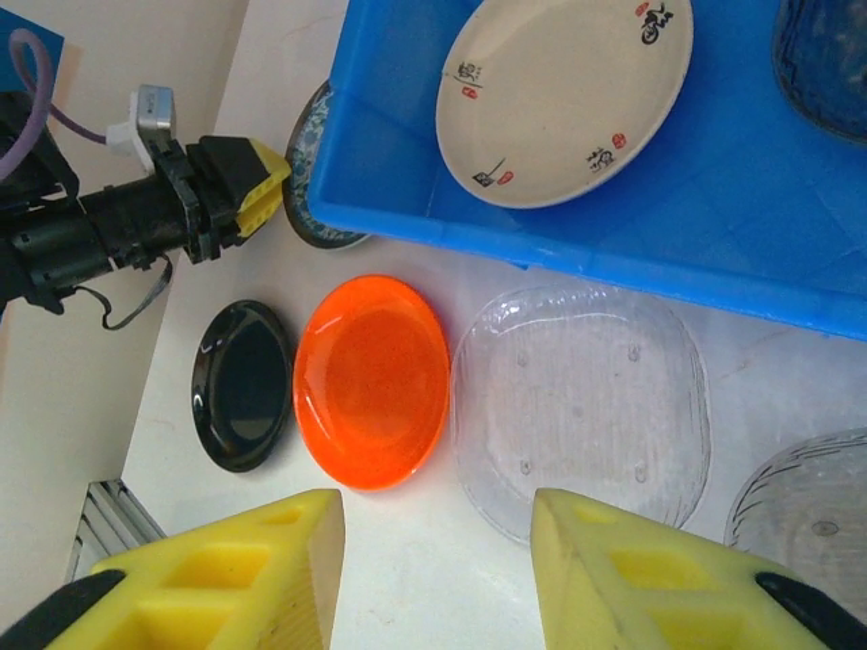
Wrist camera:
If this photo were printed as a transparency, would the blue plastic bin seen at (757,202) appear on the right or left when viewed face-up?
Right.

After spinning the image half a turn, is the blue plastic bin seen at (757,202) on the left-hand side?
Yes.

